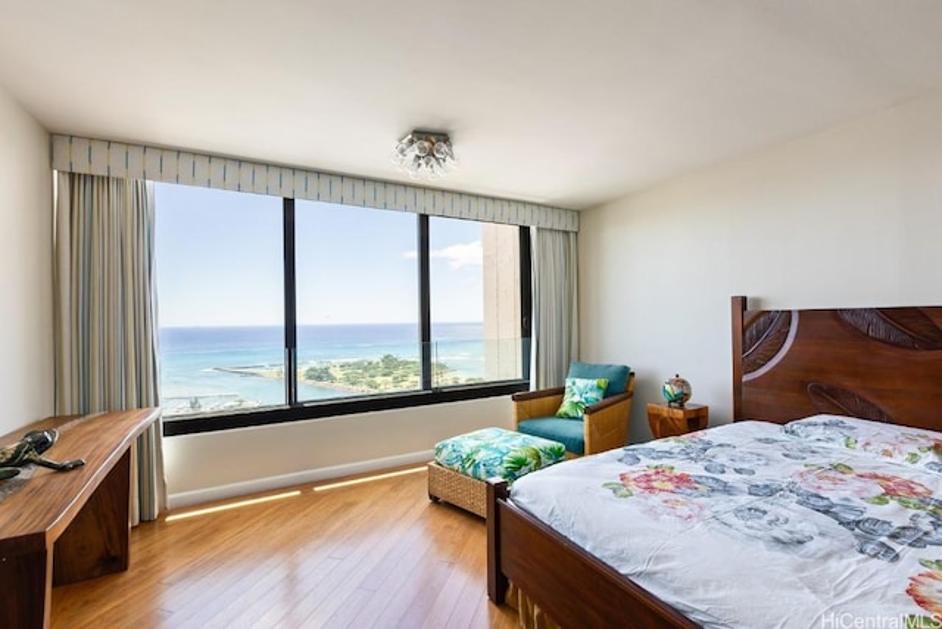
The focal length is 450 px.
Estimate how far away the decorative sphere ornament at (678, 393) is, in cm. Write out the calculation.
Opposite edges: (676, 374), (676, 407)
True span ≈ 23.5 cm
Span in the image = 407 − 374 = 33 px
Distance = focal length × true span / span in the image = 450 × 23.5 / 33 = 320.5 cm
